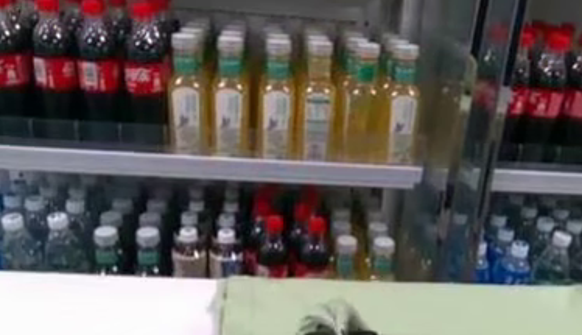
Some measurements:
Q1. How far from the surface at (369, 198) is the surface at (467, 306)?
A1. 779mm.

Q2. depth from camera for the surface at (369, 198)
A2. 1122mm.

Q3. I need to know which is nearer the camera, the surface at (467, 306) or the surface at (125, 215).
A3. The surface at (467, 306).

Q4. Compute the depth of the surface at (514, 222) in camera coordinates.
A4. 1072mm.

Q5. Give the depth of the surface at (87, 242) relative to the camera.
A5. 947mm.

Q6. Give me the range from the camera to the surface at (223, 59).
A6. 846mm.

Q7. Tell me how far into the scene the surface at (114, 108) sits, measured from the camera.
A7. 856mm.

